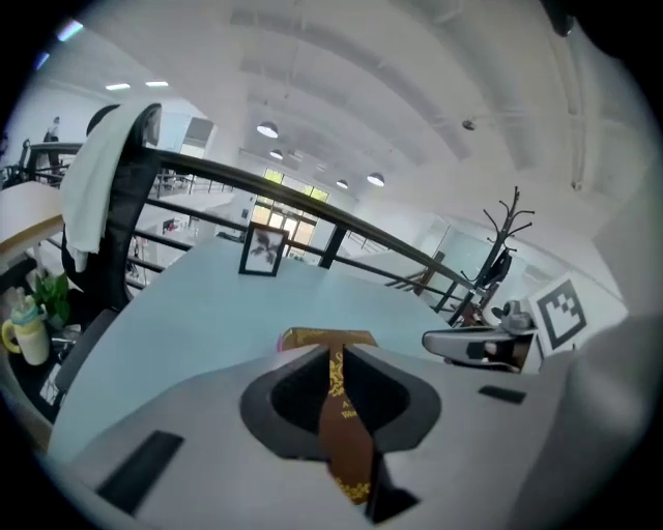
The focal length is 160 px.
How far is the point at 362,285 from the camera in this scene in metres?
0.742

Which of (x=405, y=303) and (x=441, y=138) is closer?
(x=405, y=303)

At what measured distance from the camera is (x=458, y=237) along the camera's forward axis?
397.7 centimetres

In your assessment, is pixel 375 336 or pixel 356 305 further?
pixel 356 305

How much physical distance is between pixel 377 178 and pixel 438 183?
1648 millimetres

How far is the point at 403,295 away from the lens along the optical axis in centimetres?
89.3

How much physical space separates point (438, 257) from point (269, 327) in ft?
11.956

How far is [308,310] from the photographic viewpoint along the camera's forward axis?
15.95 inches

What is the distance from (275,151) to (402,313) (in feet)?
21.399

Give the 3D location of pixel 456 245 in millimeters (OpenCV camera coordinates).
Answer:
(3700, -618, 4003)

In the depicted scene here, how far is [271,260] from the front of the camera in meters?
0.443

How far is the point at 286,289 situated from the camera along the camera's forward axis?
1.466 feet

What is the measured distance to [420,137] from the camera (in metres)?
2.738

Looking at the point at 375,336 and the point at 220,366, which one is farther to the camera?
the point at 375,336

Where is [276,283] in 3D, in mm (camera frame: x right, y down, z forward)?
(-173, 51, 449)

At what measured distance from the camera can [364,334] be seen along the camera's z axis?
26.6cm

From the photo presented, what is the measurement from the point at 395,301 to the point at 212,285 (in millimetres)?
741
